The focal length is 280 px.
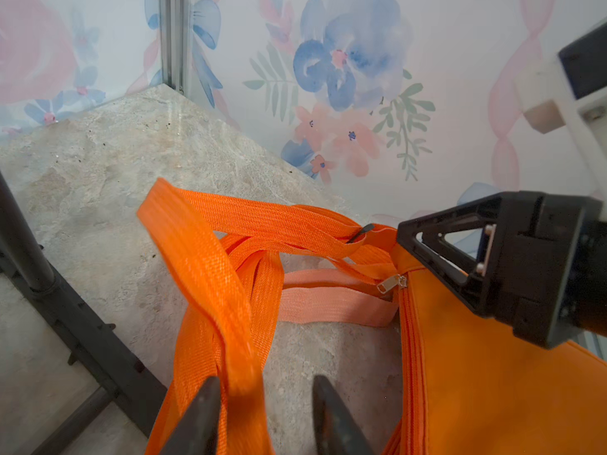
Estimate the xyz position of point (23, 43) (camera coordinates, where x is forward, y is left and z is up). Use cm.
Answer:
(28.1, 32.0, 19.8)

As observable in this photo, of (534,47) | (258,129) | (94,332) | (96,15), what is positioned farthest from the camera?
(258,129)

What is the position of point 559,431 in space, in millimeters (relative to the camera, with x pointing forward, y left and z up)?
(193, -154, -116)

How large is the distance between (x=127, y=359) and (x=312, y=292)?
16.6 cm

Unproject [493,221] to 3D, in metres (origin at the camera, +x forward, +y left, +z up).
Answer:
(0.178, -0.108, 0.003)

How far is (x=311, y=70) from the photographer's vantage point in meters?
0.41

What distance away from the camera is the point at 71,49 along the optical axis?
327 millimetres

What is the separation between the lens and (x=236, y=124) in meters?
0.52

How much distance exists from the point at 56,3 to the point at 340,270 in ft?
1.43

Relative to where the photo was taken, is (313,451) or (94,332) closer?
(94,332)

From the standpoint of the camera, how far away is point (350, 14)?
35.6 cm

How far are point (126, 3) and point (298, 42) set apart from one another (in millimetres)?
247

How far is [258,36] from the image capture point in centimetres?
41.6

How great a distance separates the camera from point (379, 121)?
0.41m

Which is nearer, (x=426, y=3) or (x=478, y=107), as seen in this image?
(x=426, y=3)

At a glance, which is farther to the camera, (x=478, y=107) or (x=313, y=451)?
(x=478, y=107)

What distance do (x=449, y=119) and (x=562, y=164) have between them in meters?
0.12

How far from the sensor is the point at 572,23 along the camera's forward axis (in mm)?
293

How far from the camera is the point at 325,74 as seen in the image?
0.41 m

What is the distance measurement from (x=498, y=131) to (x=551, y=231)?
0.26 m

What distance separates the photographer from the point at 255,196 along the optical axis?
0.37m

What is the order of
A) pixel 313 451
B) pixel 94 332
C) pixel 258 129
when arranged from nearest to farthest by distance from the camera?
1. pixel 94 332
2. pixel 313 451
3. pixel 258 129

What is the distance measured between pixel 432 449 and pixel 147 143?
41.2 cm
